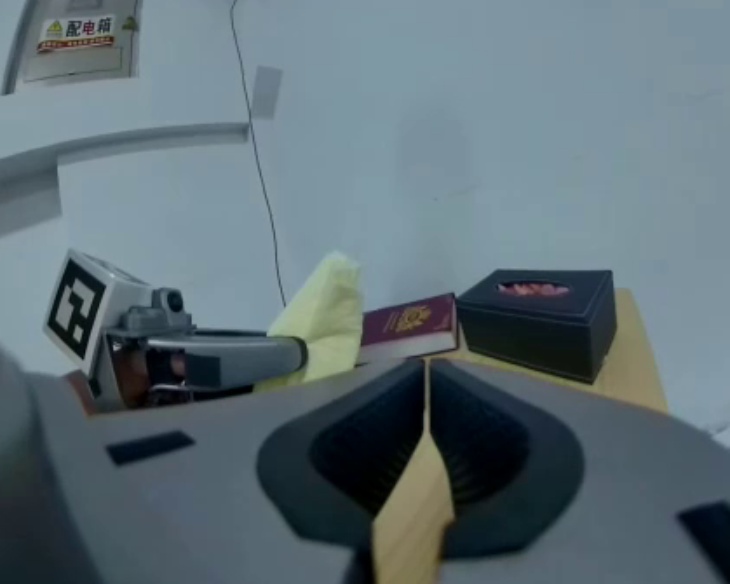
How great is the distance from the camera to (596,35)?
203 mm

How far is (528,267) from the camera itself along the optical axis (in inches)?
19.51

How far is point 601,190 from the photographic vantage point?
0.335 meters

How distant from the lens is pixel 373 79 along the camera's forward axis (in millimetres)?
557

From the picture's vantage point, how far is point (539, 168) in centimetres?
39.8

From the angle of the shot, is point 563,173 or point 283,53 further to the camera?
point 283,53

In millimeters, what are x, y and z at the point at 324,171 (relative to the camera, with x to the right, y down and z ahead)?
(-141, -379, 797)

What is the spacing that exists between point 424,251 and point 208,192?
29.50 inches

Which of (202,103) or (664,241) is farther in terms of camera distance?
(202,103)

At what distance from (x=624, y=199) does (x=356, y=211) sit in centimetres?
67.9

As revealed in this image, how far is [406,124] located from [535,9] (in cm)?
39.1

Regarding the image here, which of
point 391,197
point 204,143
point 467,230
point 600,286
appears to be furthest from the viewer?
point 204,143

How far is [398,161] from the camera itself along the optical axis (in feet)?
1.996

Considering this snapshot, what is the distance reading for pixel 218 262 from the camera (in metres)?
0.877

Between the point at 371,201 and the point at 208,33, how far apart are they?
0.940m

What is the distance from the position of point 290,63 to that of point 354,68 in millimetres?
353

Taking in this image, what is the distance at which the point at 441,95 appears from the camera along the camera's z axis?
463mm

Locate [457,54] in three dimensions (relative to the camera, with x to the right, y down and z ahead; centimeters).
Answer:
(18.0, -50.6, 39.6)

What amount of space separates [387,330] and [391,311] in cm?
8.5

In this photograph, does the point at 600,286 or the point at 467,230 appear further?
the point at 467,230

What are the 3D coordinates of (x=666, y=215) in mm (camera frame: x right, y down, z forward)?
(529, -105, 267)

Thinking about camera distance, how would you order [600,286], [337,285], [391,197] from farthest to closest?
[391,197] > [600,286] > [337,285]

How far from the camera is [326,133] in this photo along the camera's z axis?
735 mm
